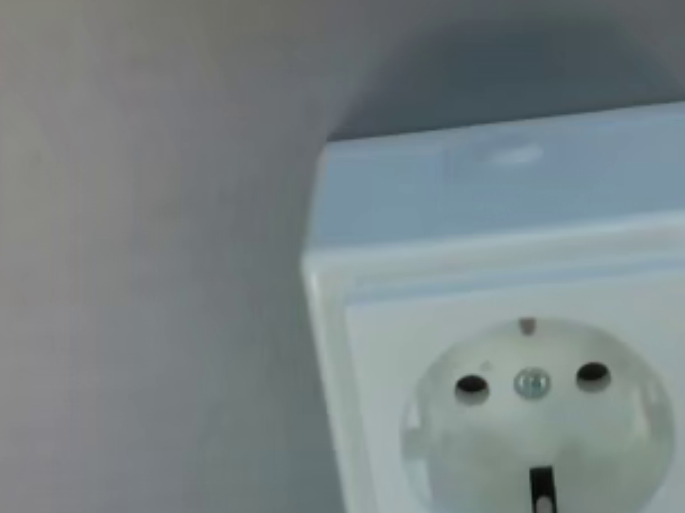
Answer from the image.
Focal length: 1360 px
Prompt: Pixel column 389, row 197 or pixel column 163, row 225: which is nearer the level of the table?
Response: Pixel column 163, row 225.

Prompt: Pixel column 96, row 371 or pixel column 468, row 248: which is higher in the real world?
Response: Pixel column 468, row 248.

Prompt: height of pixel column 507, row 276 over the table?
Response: 4.9 centimetres.

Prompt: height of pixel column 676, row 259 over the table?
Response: 4.8 centimetres.

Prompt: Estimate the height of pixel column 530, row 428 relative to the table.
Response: 3.4 centimetres.

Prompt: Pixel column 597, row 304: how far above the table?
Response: 5.1 centimetres.

